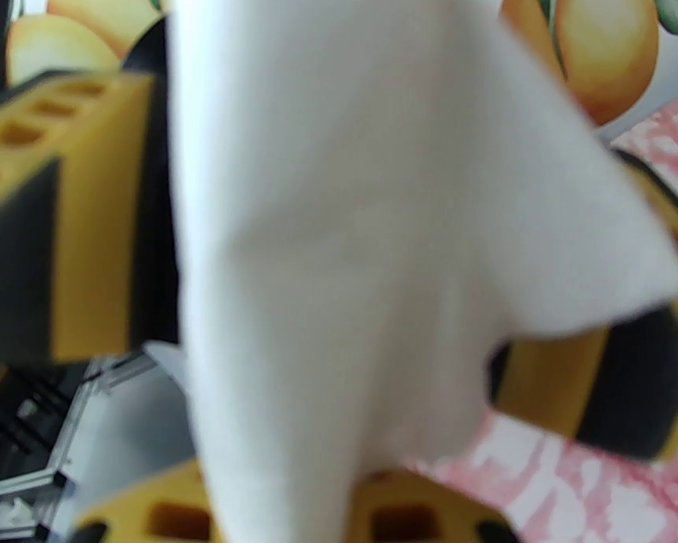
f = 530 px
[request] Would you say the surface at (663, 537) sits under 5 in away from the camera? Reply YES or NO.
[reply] NO
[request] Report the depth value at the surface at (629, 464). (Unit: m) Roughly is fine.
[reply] Approximately 0.32 m.
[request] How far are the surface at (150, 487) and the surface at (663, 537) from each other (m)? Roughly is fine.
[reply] 0.35 m or so.
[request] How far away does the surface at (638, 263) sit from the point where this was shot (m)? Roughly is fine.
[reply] The camera is 0.06 m from the surface at (638, 263).
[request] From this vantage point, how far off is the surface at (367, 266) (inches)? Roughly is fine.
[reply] Depth: 2 in.
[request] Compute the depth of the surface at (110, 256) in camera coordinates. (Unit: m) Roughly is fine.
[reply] 0.09 m, roughly.
